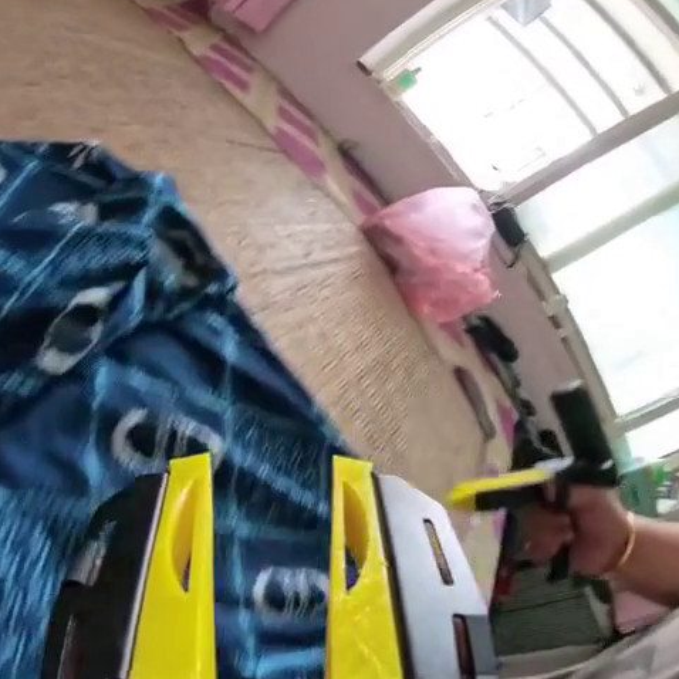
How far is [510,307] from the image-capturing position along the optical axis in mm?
1592

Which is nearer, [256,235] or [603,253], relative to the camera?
[256,235]

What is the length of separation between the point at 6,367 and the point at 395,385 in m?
0.582

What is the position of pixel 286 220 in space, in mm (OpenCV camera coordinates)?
(-90, -216, 723)

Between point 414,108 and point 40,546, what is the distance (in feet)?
6.190

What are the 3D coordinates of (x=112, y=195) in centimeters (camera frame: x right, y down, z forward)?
(-22.7, -16.5, 37.8)

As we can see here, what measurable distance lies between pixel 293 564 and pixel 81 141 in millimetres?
515

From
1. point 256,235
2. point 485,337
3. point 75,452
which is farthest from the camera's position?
point 485,337

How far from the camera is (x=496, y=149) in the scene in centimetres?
161.2

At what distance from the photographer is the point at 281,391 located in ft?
1.349

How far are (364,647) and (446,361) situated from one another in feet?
3.240

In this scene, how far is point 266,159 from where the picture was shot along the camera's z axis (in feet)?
2.811

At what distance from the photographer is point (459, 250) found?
41.59 inches

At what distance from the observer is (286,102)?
142.0cm

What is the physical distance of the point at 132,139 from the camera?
518mm

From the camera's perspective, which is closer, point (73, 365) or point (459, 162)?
point (73, 365)

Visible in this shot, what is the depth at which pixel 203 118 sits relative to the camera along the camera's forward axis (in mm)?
757

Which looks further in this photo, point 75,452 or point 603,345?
point 603,345

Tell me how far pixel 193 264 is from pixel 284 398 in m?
0.165

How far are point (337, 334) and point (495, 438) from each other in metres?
0.659

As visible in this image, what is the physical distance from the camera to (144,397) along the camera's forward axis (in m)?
0.288

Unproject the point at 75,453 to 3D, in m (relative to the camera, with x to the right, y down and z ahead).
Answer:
(-0.174, 0.067, 0.221)

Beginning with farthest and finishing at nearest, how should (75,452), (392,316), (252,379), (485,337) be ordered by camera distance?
1. (485,337)
2. (392,316)
3. (252,379)
4. (75,452)
